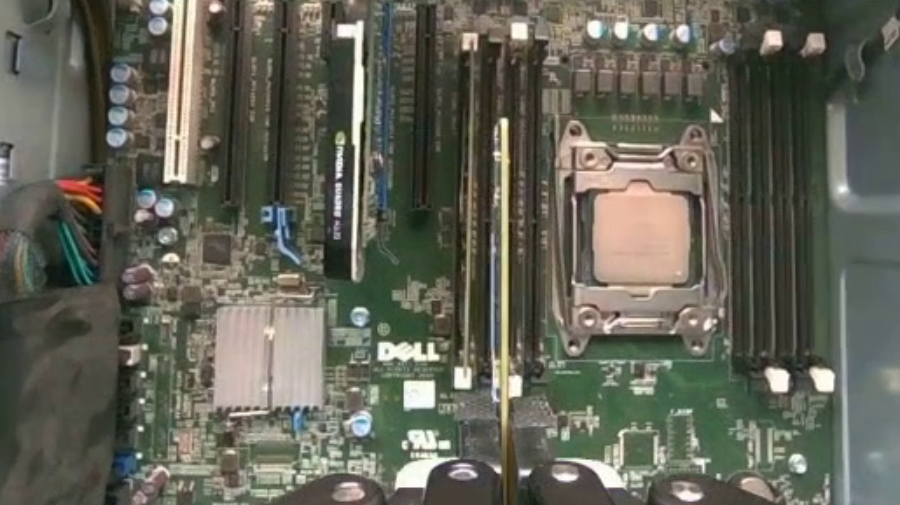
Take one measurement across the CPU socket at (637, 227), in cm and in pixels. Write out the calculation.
Actual size ≈ 8.4 cm
Edges: (637, 144), (639, 335)
Size in pixels = sqrt((639 - 637)^2 + (335 - 144)^2) = 191 px
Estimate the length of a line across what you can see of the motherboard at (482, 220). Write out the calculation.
Actual size ≈ 30.6 cm
Edges: (133, 234), (821, 207)
Size in pixels = sqrt((821 - 133)^2 + (234 - 207)^2) = 689 px
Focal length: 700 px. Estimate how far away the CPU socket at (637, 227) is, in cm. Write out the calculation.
Depth = focal length * actual size / size in pixels = 700 * 8.4 / 191 = 30.8 cm
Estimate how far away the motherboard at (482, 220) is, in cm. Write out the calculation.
Depth = focal length * actual size / size in pixels = 700 * 30.6 / 689 = 31.1 cm
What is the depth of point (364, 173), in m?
0.232
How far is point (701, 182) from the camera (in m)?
0.307
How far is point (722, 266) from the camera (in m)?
0.306
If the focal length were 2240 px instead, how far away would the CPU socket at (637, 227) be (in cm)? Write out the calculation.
Depth = focal length * actual size / size in pixels = 2240 * 8.4 / 191 = 98.5 cm
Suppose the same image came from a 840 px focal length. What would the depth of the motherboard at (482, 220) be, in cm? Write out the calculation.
Depth = focal length * actual size / size in pixels = 840 * 30.6 / 689 = 37.3 cm
